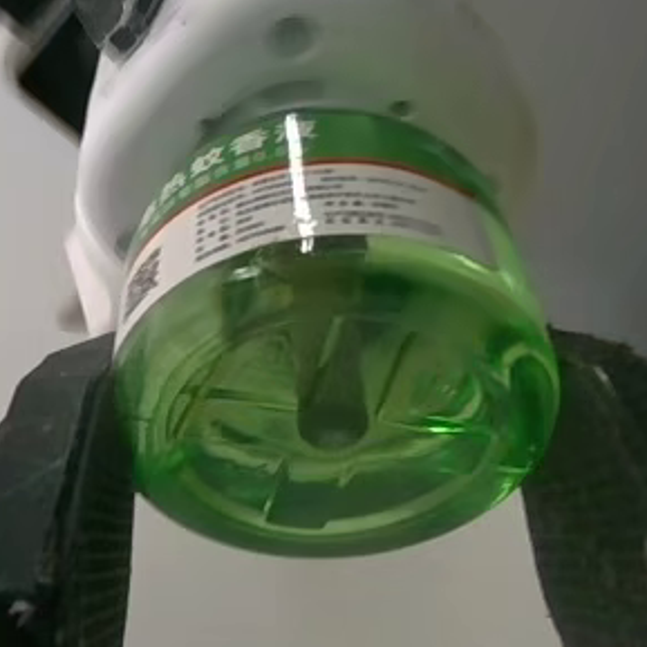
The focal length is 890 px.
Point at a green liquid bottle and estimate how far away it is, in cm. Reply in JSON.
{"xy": [330, 289], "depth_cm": 7.5}
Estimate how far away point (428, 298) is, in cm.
7.5
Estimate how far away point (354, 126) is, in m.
0.088
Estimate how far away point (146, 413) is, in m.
0.082
